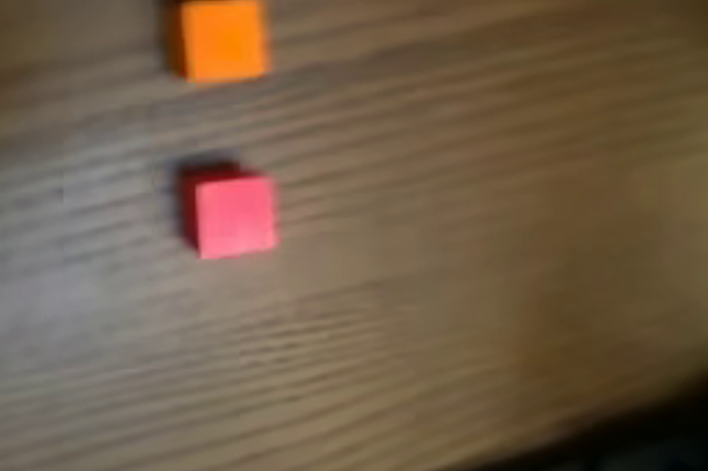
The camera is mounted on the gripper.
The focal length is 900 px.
The red cube located at (230, 196) appears at a camera distance of 12.4 inches.
Relative to the camera, the small orange cube located at (224, 26) sits at a depth of 12.1 inches.
The physical width of the red cube located at (230, 196) comes out to 1.2 inches.
